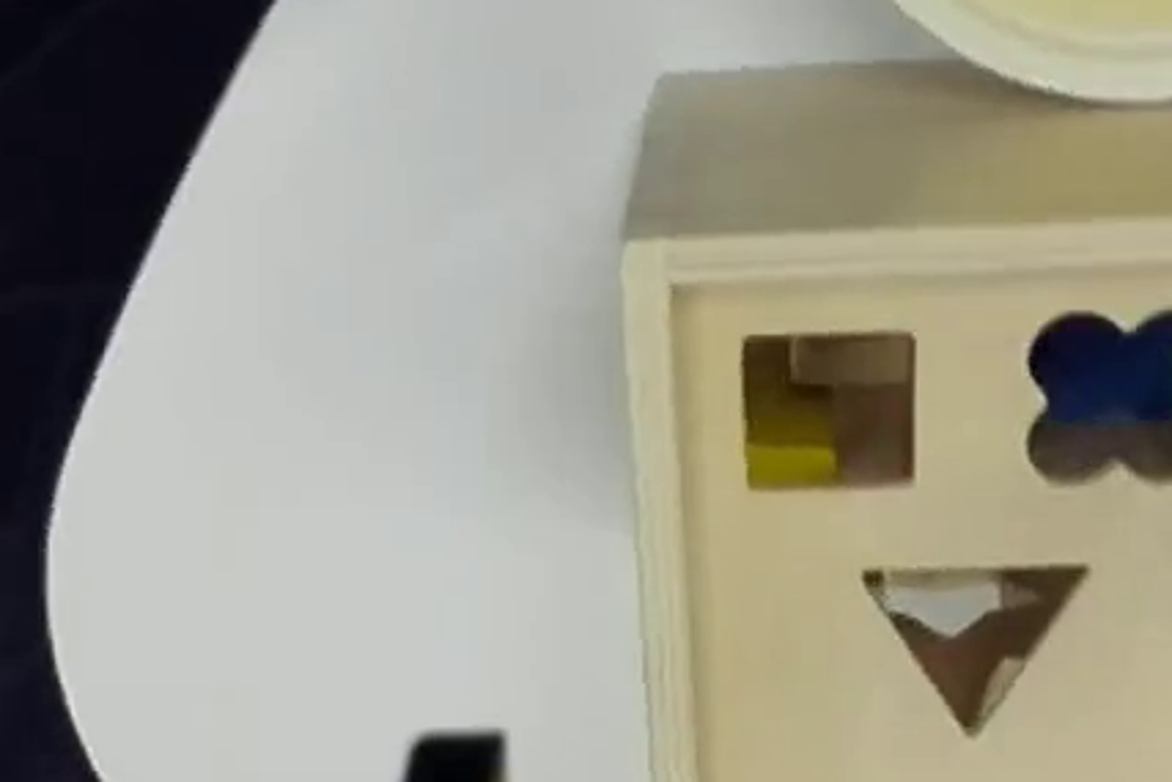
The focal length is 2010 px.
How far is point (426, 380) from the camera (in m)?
0.541
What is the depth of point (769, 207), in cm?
39.4
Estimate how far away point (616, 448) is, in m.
0.547
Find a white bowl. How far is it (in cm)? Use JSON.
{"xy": [1159, 1], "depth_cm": 44.5}
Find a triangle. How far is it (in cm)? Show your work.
Location: (964, 610)
Edge pixels: (972, 570), (975, 735)
Size in the image = √((975 − 972)² + (735 − 570)²) = 165 px
Real size ≈ 3.6 cm
Depth = focal length × real size ÷ size in the image = 2010 × 3.6 ÷ 165 = 43.9 cm
